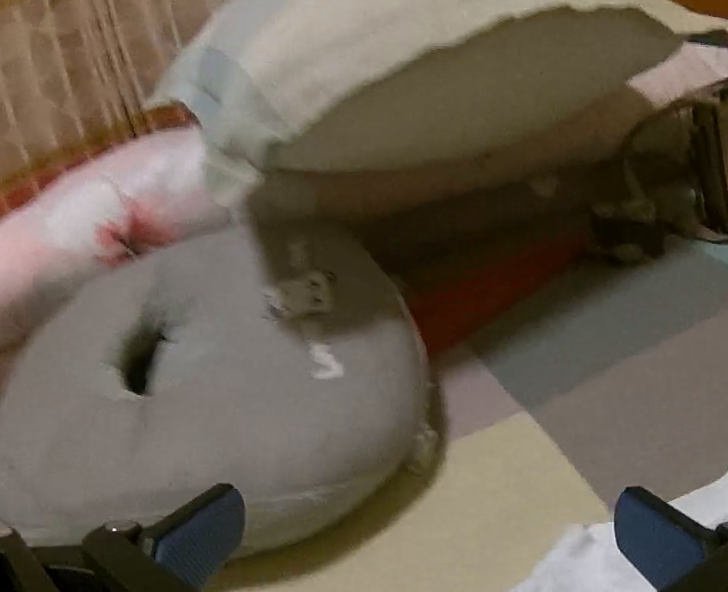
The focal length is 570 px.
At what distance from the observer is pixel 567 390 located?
0.337 m

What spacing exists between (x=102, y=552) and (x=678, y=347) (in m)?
0.363

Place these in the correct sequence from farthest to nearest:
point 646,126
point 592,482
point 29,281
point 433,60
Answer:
point 646,126
point 29,281
point 433,60
point 592,482

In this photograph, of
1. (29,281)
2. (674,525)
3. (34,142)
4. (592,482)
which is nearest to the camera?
(674,525)

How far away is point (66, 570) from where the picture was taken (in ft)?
0.269

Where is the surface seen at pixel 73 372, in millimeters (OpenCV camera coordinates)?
(-197, 47, 348)

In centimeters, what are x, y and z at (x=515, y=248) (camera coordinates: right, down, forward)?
(13.8, -4.4, 50.9)

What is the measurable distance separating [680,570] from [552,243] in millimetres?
439

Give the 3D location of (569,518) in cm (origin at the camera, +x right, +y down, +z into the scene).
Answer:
(10.0, 10.9, 25.3)

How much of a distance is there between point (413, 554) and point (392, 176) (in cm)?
34.0

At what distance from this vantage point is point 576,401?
327mm

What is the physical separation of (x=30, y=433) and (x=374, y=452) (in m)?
0.215

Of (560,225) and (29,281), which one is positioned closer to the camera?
(29,281)

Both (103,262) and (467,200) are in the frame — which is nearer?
(103,262)

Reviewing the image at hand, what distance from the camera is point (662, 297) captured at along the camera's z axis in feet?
1.304

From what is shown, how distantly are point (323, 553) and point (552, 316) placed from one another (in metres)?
0.245

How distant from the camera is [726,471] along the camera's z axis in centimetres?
24.2

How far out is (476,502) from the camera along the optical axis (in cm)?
28.2

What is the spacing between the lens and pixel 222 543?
12.7cm

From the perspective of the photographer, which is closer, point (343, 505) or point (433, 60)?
point (343, 505)

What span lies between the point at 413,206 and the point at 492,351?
7.28 inches

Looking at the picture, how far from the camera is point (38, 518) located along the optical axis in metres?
0.265

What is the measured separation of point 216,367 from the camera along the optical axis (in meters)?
0.336
